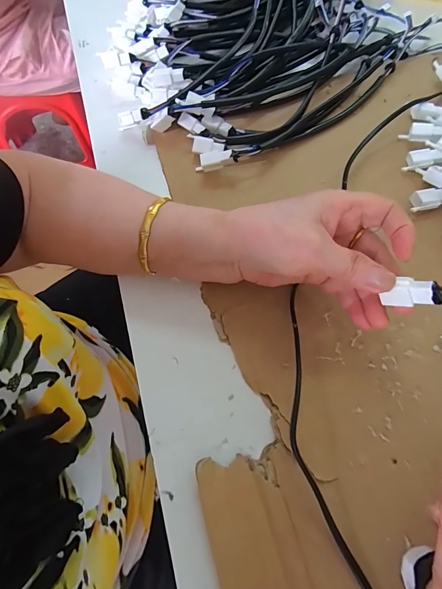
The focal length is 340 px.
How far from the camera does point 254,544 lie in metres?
0.238

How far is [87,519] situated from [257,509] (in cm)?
10.4

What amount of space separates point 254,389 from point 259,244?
108 mm

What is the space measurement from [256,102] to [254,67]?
0.049 meters

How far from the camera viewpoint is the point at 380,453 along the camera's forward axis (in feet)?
0.813

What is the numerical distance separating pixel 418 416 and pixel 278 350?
0.099 m

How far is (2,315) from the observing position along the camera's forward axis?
0.198 m

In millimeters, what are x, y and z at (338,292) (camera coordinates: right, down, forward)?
(83, -5, 253)

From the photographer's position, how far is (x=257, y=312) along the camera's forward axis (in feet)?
0.890

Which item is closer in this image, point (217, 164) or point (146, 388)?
point (146, 388)

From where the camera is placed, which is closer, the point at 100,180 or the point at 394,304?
the point at 394,304

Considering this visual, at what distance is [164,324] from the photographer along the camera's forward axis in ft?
0.909

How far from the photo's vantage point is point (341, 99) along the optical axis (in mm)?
342

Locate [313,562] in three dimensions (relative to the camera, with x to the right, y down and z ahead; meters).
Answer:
(0.052, 0.147, 0.230)

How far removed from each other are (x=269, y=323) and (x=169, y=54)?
30.6cm

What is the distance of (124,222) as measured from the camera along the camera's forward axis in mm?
239

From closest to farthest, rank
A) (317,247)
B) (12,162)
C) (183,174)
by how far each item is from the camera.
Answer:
1. (317,247)
2. (12,162)
3. (183,174)

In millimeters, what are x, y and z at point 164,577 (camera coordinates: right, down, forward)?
(-59, 275, 404)

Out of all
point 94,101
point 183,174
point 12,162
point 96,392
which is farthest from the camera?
point 94,101

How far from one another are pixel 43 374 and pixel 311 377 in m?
0.174

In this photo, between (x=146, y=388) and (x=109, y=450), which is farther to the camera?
(x=109, y=450)

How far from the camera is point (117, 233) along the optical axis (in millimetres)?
241

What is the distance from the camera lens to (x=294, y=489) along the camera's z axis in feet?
0.791
